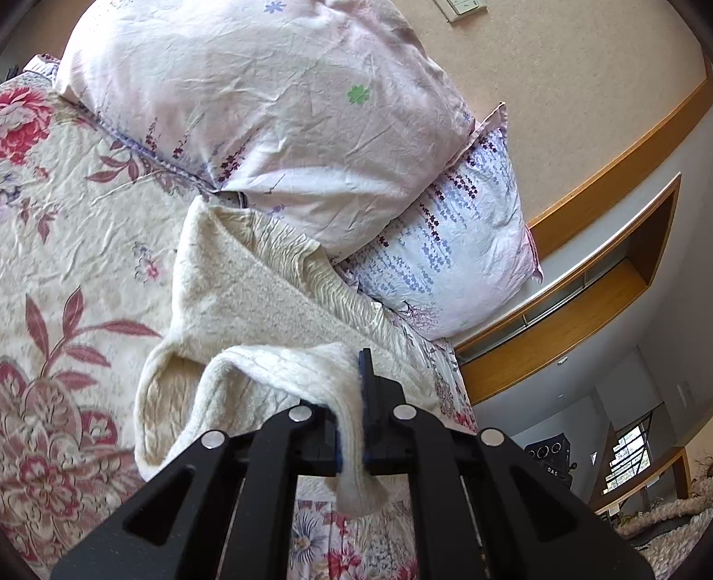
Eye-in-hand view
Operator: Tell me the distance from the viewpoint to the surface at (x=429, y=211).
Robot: Its depth is about 434 mm.
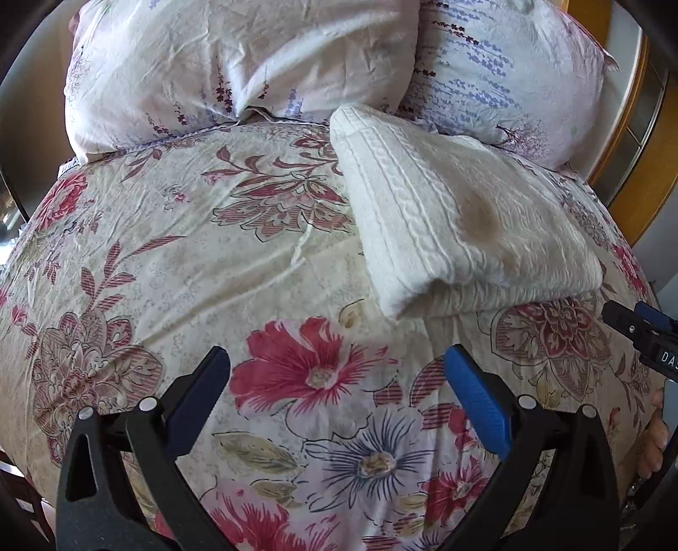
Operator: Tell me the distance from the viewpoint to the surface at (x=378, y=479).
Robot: Its depth is about 93 mm.
